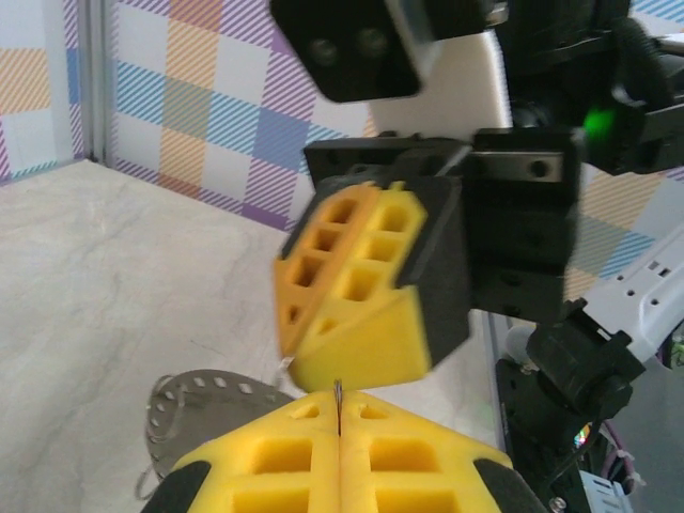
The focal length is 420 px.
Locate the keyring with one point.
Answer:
(171, 406)

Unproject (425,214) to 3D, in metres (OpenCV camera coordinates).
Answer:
(0.026, -0.012, 0.120)

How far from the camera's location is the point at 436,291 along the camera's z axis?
4.65 inches

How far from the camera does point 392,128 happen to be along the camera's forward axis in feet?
0.53

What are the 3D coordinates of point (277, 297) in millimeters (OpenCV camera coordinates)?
(-17, 12, 126)

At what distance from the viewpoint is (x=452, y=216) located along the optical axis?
0.12 meters

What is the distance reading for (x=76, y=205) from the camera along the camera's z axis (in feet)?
1.94

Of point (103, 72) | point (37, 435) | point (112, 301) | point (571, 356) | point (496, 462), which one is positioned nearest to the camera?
point (496, 462)

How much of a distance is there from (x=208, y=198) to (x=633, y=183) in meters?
0.70

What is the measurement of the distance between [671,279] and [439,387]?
24.3cm

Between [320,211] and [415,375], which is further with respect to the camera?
[320,211]

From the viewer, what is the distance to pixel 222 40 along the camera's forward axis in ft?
2.17

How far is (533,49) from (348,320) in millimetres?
147

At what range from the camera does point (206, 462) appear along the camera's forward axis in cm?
6.3

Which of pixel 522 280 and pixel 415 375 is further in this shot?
pixel 522 280

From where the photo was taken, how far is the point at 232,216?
68.5 cm

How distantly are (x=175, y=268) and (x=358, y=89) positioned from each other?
0.45 meters

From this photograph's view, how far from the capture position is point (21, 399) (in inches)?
13.13
